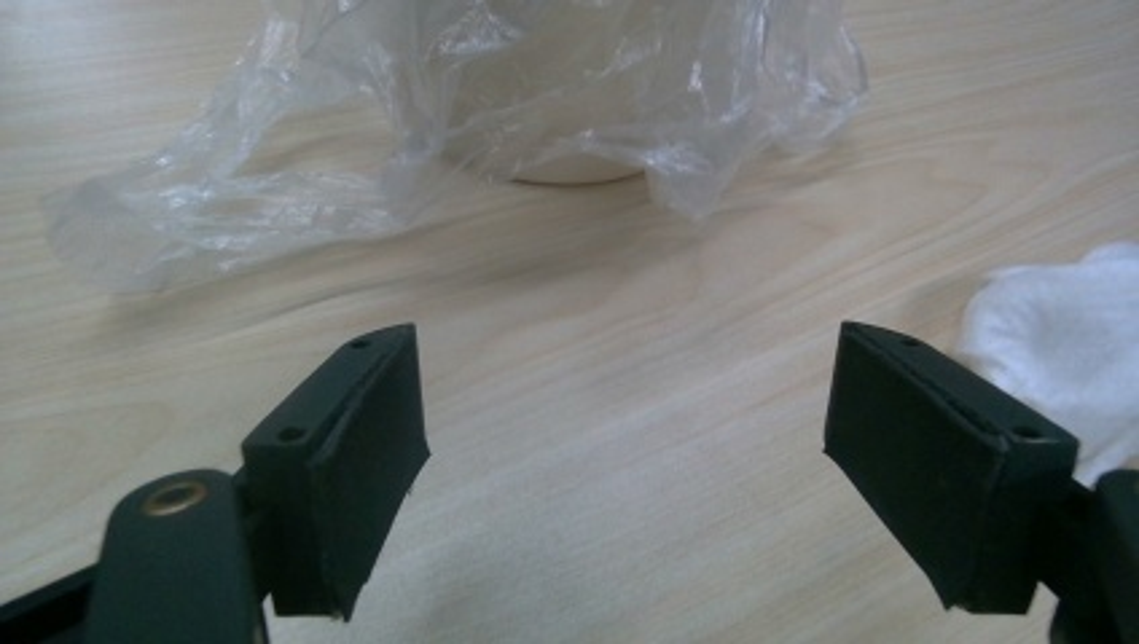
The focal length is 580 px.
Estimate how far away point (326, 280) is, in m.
0.181
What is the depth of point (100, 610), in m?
0.048
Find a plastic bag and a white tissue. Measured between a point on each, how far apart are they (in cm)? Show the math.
Plastic bag: pixel (538, 89), depth ~ 17.6 cm
White tissue: pixel (1049, 336), depth ~ 15.7 cm
Difference across the image ~ 15.9 cm
Depth difference = 17.6 - 15.7 = 1.9 cm
Distance = sqrt(difference across the image**2 + depth difference**2) = sqrt(15.9**2 + 1.9**2) = 16.0 cm
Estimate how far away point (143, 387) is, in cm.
15.6
